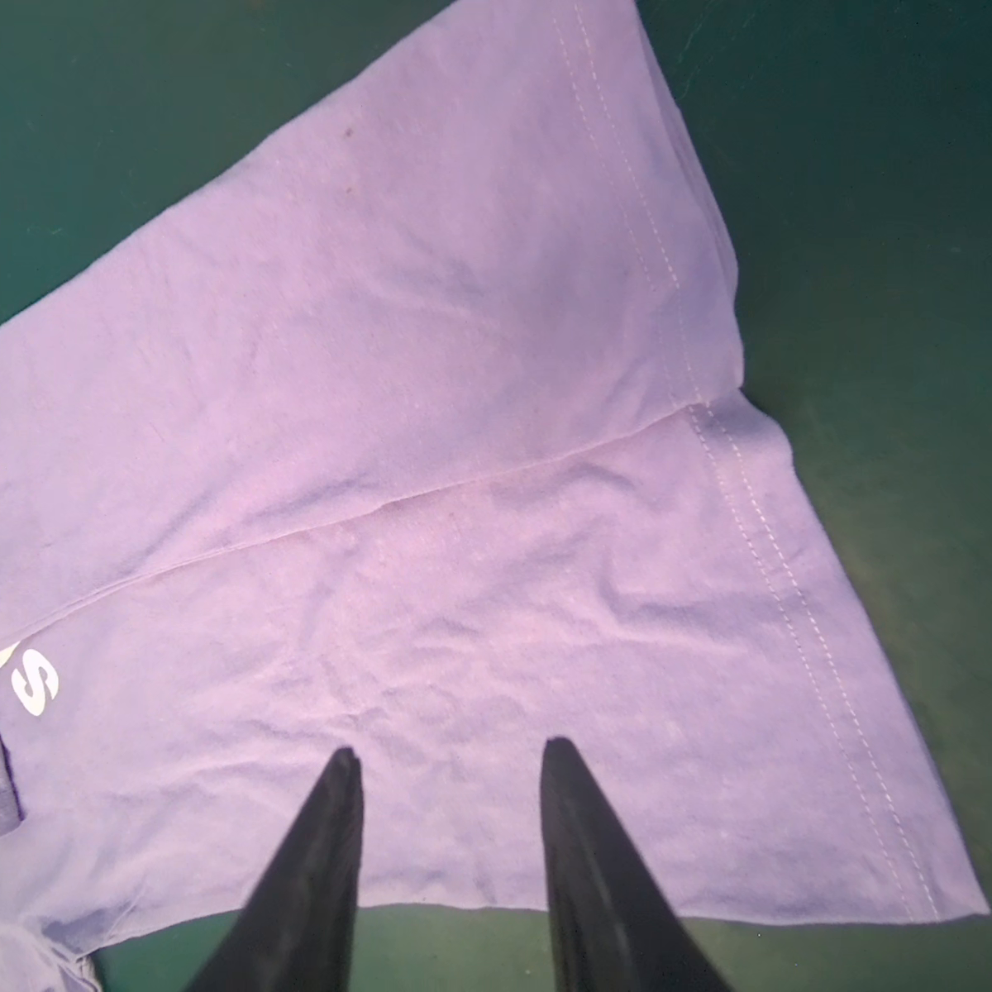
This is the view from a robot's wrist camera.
The lateral correction needed for the lavender cloth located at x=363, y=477 is to the left.
The gripper's remaining advance to be level with the lavender cloth is 0.123 meters.
